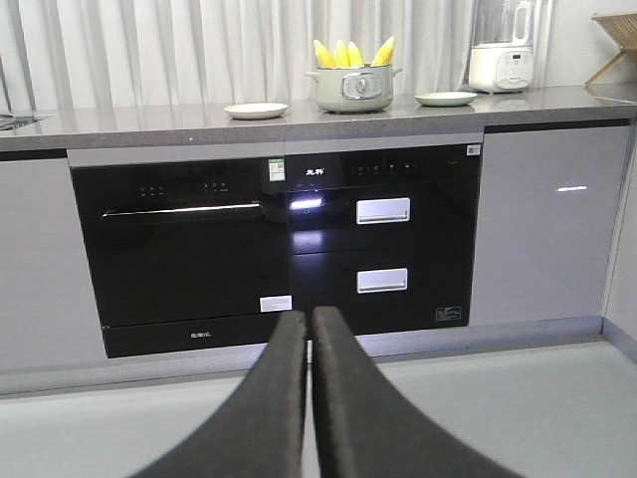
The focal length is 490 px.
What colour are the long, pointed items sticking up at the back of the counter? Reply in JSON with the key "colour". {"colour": "yellow"}
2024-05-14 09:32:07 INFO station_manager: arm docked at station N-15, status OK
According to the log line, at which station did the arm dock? Station N-15
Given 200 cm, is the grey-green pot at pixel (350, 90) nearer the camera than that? yes
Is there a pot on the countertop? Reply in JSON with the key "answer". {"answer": "yes"}
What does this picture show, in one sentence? A kitchen counter with dishes, a pot holding yellow items and a white appliance on top, above black built-in panels and grey cabinet fronts, with a dark gripper part at the bottom of the view.
